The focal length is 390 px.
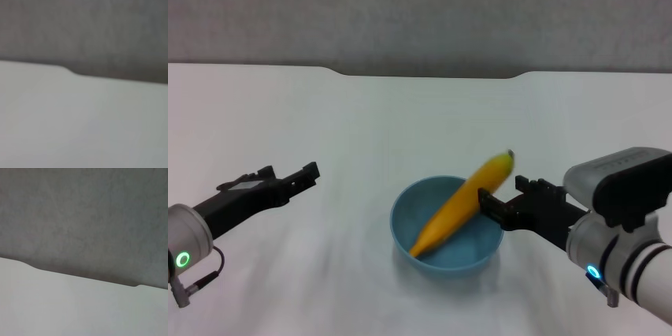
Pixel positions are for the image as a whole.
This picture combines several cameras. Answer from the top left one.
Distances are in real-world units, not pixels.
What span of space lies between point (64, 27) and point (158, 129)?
24.7cm

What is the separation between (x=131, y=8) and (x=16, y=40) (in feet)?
0.741

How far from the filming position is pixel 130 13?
0.561 meters

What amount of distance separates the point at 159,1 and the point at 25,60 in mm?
276

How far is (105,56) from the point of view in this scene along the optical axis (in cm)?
61.7

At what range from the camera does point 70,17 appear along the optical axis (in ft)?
1.996

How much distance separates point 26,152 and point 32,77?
0.197 m

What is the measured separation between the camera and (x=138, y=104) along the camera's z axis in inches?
20.52

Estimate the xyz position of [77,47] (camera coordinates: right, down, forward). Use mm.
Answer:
(-11, -60, 632)

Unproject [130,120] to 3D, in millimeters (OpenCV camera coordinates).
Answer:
(59, 47, 490)

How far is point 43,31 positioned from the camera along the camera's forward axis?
64.6cm

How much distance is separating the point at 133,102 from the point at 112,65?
0.110 m

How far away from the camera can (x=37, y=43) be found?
0.665m

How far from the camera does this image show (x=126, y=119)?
495mm

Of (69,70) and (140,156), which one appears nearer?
(140,156)

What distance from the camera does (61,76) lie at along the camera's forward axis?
0.622m

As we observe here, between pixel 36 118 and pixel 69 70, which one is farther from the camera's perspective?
pixel 69 70

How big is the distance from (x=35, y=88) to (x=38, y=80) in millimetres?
26

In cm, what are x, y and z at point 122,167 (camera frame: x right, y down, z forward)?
(4.1, 8.9, 41.2)

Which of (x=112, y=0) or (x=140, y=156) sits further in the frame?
(x=112, y=0)

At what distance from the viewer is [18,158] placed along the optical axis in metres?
0.449

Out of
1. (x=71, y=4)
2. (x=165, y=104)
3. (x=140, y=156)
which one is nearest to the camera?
(x=140, y=156)

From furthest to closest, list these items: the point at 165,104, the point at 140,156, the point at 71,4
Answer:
the point at 71,4
the point at 165,104
the point at 140,156
